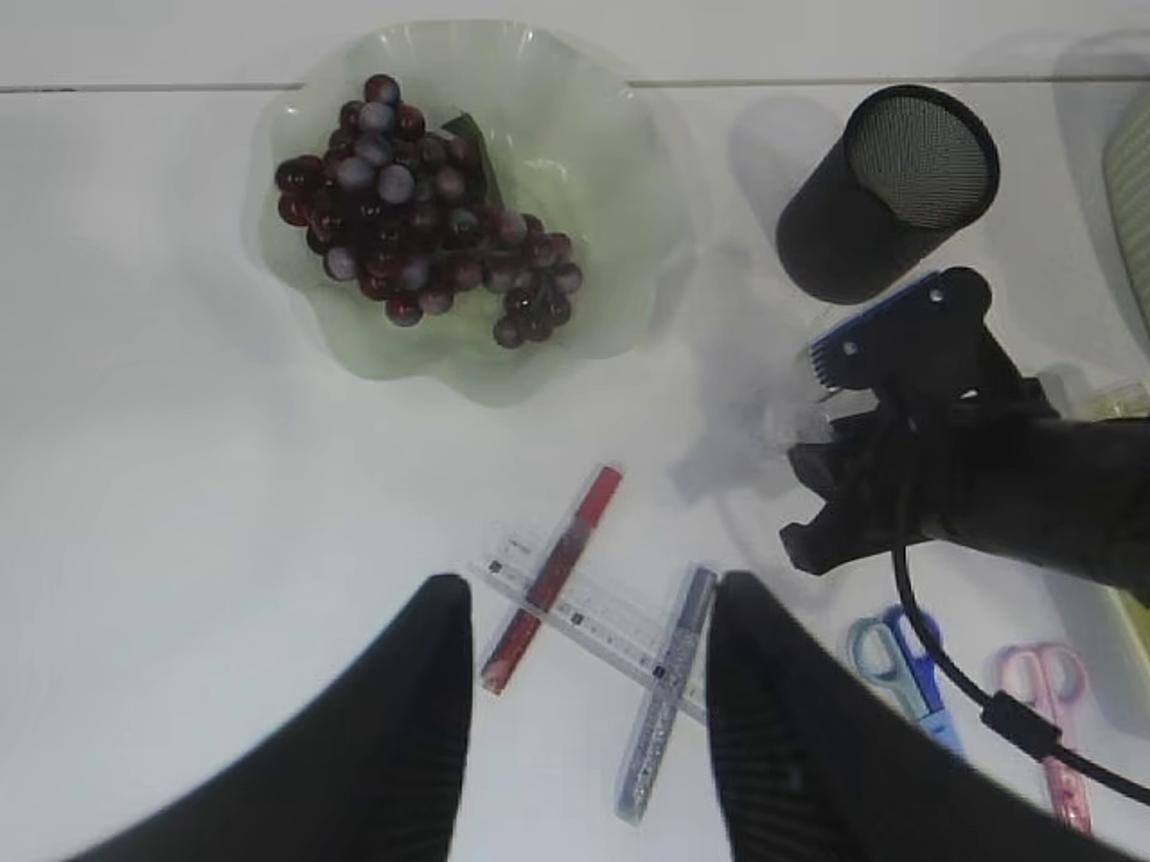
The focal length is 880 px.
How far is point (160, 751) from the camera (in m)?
0.42
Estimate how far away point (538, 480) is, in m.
0.48
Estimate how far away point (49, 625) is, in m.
0.43
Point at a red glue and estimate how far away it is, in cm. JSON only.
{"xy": [556, 573], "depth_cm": 46.6}
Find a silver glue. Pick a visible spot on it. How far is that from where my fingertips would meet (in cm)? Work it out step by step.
Where the fingertips would meet: at (592, 634), depth ≈ 12.0 cm
Silver glue: at (658, 708), depth ≈ 45.7 cm
Ahead = object depth - fingertip depth = 45.7 - 12.0 = 33.7 cm
Right of the fingertips ≈ 4.0 cm
Down from the fingertips ≈ 12.7 cm
Distance = √(ahead² + right² + down²) = √(33.7² + 4.0² + 12.7²) = 36.2 cm
